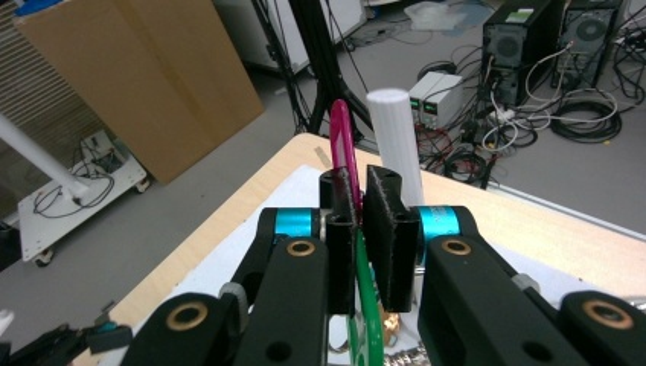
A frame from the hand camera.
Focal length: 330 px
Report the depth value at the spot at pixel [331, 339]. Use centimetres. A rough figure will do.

approx. 34 centimetres

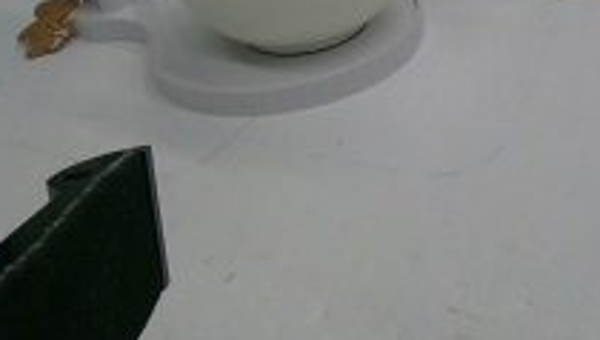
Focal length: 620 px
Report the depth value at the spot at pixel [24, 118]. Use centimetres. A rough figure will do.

approx. 37 centimetres

